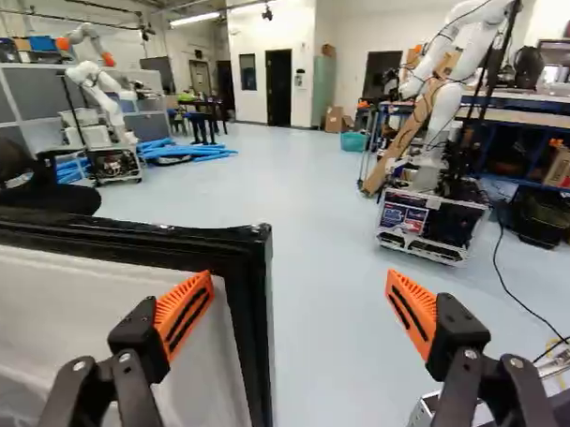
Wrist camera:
Under 0.6 meters from the camera, point [552, 130]?
=> no
Would point [206, 297] be more than 0.08 meters from the camera in this shot?
=> yes
Point [283, 136] or point [271, 154]: which one is farther away from the camera? Reply in plain English.
=> Point [283, 136], it's more distant.
how far away is point [125, 87] from the camera in this shot
Reply in plain English.
=> Estimated at 2.82 meters.
